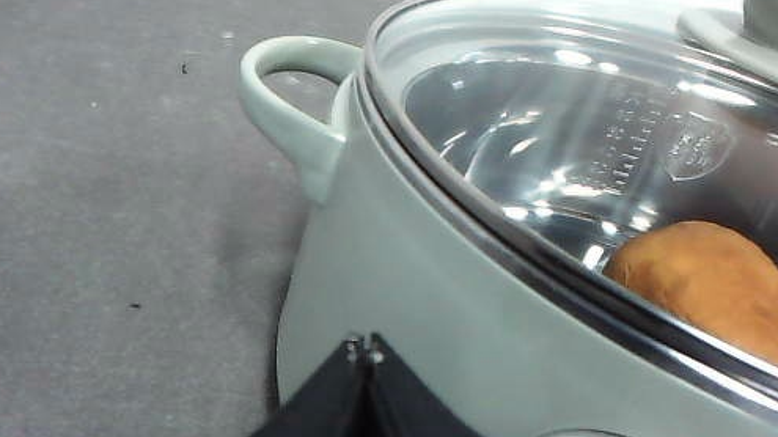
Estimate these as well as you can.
Prompt: If the gripper moves 100 millimetres in the direction it points, is it still short of the potato at pixel [739, 299], or not?
Response: no

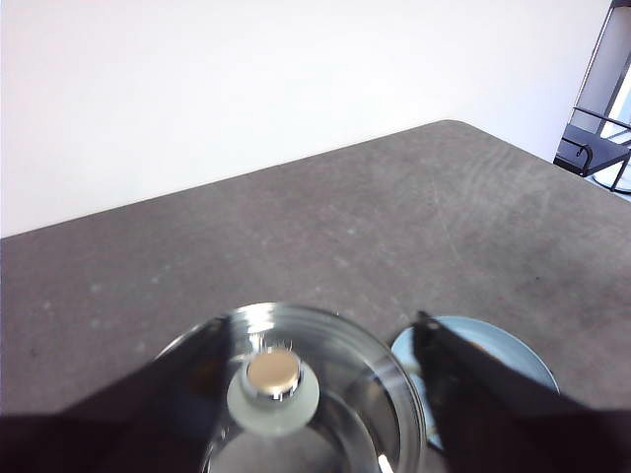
Prompt: If the gripper moves 83 millimetres in the direction it points, is it still short of the lid knob at pixel [273, 379], or not?
Response: yes

